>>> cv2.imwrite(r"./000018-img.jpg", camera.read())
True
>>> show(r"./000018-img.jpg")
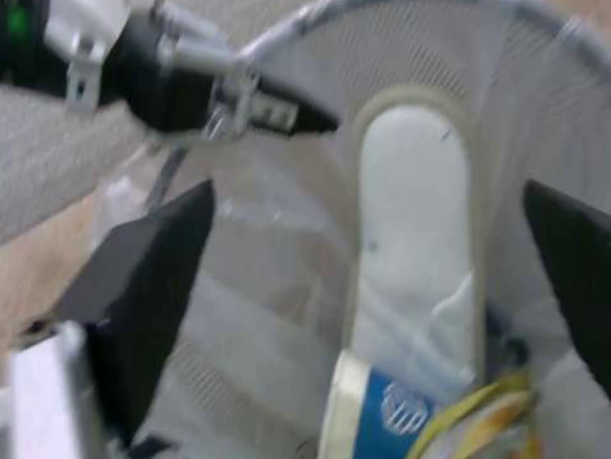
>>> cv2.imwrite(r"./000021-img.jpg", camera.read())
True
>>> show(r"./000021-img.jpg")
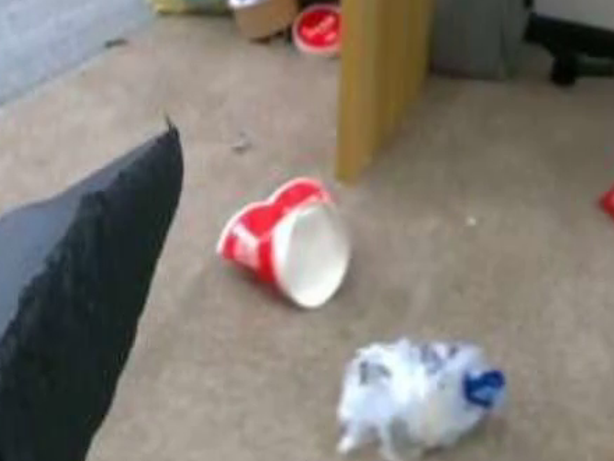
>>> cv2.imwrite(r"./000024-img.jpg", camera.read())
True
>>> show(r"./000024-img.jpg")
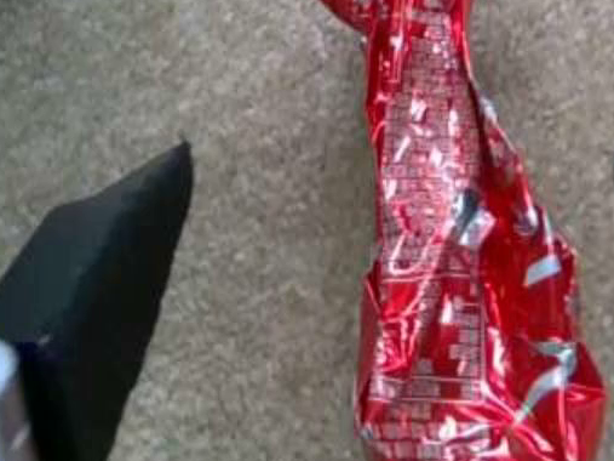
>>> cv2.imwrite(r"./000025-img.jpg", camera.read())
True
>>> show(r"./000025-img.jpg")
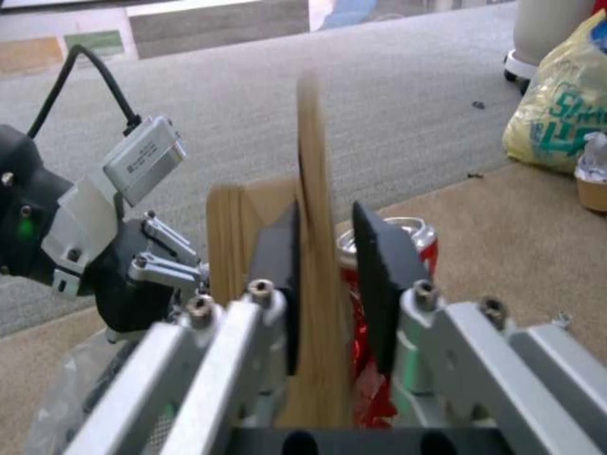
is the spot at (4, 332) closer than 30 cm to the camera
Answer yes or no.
No.
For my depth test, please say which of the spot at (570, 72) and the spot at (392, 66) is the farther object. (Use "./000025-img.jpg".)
The spot at (392, 66) sits farther back.
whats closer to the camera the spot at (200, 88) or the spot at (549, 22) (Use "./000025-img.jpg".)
It looks like the spot at (549, 22) is nearer.
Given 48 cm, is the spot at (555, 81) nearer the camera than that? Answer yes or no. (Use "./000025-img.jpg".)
No.
